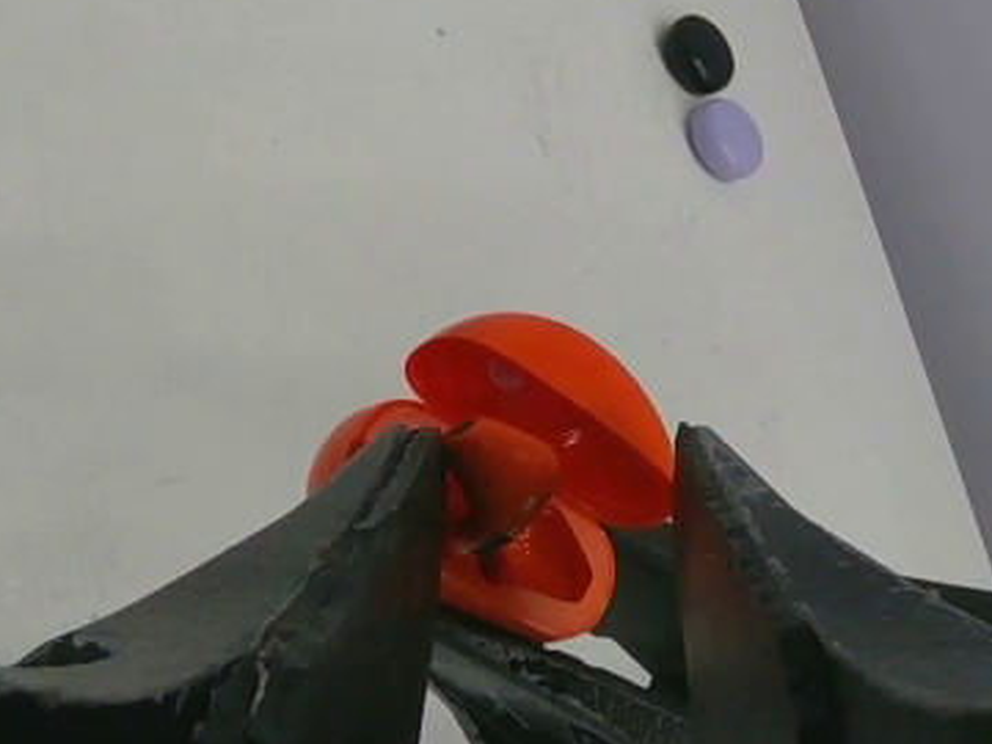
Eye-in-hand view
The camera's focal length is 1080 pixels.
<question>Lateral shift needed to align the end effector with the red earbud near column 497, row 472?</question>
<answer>0.8 cm left</answer>
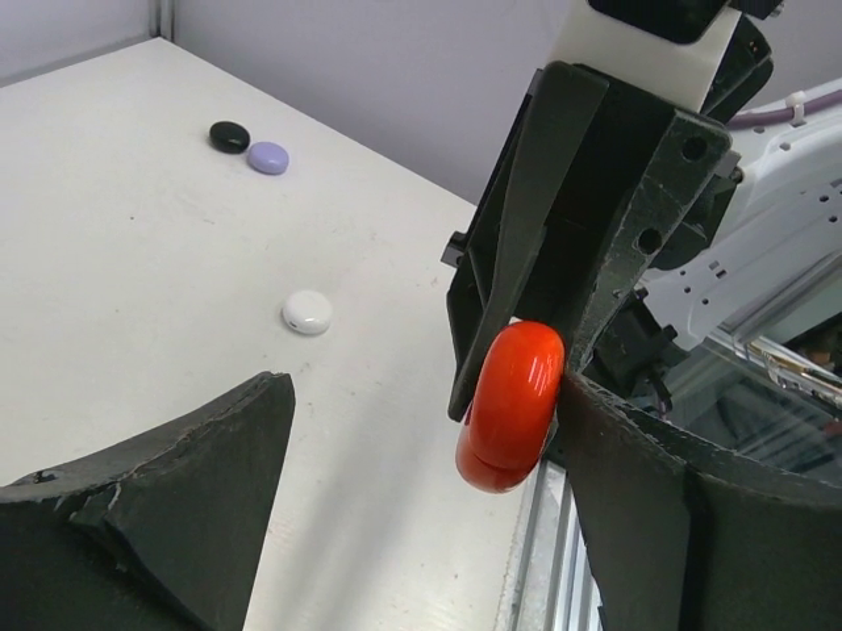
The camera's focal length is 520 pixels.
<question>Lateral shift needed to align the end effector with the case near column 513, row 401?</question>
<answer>2.3 cm right</answer>
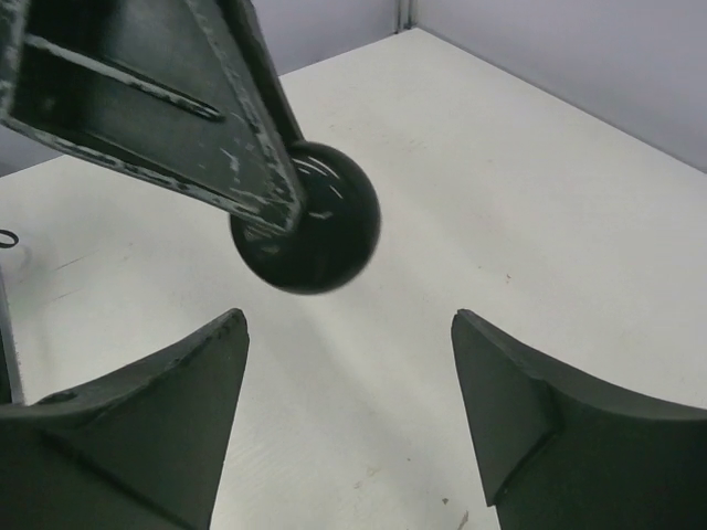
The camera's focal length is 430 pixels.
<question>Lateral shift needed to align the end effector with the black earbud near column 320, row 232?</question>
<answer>0.9 cm left</answer>
